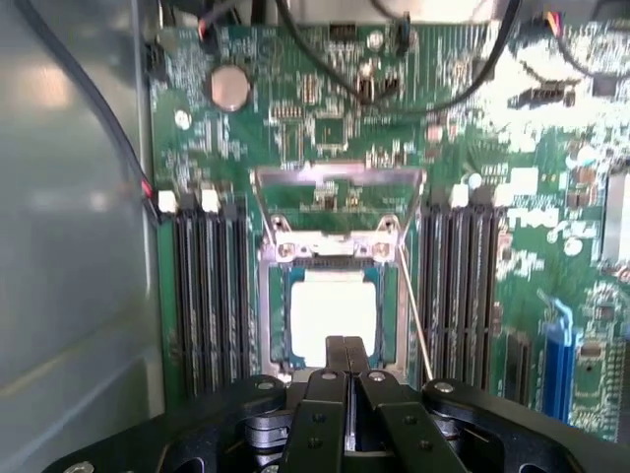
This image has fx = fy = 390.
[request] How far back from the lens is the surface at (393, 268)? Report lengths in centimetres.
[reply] 19.7 cm
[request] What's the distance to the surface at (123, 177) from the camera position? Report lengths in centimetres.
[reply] 17.4 cm
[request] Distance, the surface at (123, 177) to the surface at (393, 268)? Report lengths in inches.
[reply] 5.3 in
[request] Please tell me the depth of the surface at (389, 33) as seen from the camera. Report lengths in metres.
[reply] 0.185 m
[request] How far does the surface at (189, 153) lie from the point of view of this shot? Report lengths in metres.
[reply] 0.196 m
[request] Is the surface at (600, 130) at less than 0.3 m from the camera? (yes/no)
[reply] Yes
